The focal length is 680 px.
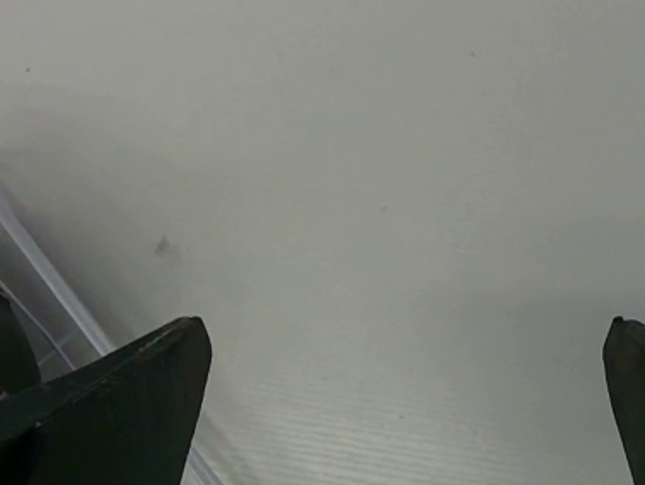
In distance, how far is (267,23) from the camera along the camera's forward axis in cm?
49.9

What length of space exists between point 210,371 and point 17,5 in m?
0.353

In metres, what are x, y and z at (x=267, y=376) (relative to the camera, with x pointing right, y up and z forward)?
(-0.031, -0.076, 0.391)

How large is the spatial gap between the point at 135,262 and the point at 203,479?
144mm

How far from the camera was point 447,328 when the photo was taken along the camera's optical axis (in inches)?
14.90

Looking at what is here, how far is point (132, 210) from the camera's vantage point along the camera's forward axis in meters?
0.457

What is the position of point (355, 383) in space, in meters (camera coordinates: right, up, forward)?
(0.019, -0.079, 0.378)

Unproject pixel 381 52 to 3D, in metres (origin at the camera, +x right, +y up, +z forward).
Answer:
(0.042, 0.133, 0.468)

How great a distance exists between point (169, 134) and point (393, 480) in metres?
0.274

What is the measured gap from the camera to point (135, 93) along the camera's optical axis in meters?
0.497

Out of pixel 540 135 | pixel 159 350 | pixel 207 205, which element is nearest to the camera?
pixel 159 350

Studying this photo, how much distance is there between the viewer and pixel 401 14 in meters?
0.478

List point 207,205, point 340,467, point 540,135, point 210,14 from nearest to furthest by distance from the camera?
point 340,467 < point 540,135 < point 207,205 < point 210,14

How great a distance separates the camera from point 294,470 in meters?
0.366

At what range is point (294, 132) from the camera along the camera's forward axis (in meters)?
0.455

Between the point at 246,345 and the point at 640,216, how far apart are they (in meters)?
0.245

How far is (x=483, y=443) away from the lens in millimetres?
350

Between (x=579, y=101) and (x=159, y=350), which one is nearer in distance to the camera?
(x=159, y=350)

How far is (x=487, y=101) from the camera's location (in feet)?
1.425

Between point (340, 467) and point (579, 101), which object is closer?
point (340, 467)

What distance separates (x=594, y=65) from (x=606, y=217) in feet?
0.370

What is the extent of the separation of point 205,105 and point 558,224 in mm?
254

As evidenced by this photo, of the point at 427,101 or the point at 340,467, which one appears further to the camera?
the point at 427,101
